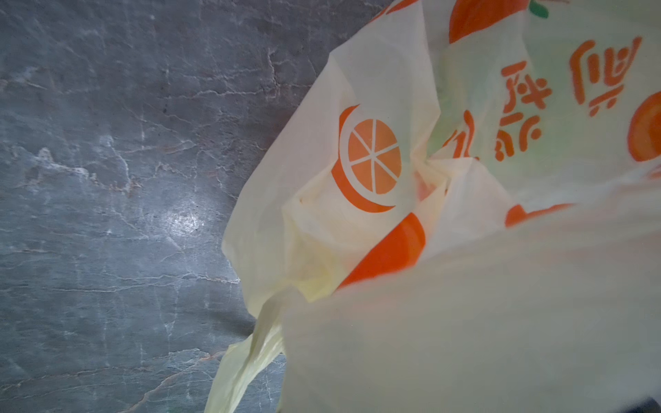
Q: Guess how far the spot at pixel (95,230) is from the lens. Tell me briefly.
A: The spot at pixel (95,230) sits about 0.122 m away.
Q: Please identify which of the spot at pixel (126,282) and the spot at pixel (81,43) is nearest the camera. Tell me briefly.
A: The spot at pixel (81,43) is in front.
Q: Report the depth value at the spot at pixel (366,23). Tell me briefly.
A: 0.127 m.
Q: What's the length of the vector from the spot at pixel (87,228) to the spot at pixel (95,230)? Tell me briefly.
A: Roughly 0.003 m.
